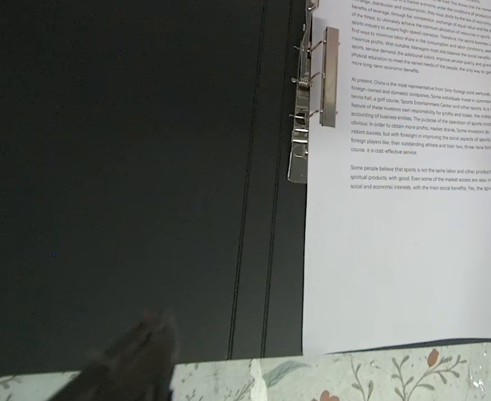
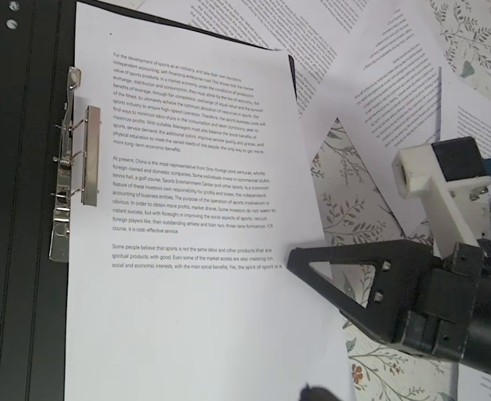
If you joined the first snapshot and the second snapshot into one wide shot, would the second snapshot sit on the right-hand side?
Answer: yes
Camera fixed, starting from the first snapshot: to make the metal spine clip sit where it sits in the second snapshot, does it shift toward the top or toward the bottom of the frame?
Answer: toward the bottom
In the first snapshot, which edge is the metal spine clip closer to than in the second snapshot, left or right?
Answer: right
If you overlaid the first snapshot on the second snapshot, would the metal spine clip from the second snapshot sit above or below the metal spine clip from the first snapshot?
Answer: below
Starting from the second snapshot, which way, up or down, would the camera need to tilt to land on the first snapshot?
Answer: down
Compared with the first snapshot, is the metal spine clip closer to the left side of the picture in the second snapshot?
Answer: yes
